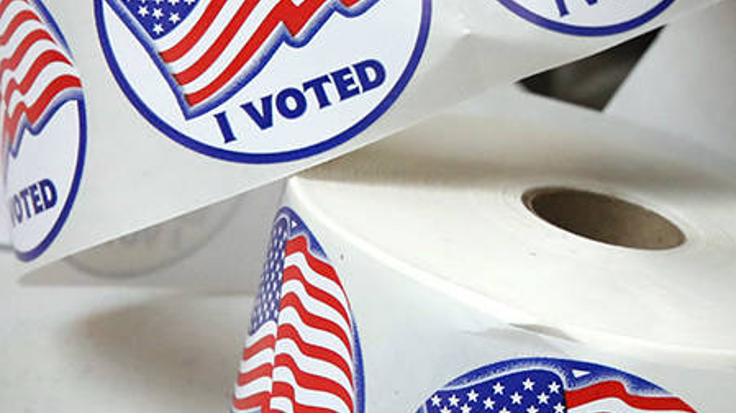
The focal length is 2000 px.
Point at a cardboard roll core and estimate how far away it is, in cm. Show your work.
Position in the image: (604, 217)
Endpoints: (518, 197), (684, 238)
Size in pixels = sqrt((684 - 518)**2 + (238 - 197)**2) = 171 px
True size ~ 2.7 cm
Depth = focal length * true size / size in pixels = 2000 * 2.7 / 171 = 31.6 cm
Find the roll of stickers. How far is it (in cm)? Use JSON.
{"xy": [507, 264], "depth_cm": 26.4}
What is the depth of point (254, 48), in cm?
26.8
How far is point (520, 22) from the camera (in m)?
0.28
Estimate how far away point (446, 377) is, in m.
0.25
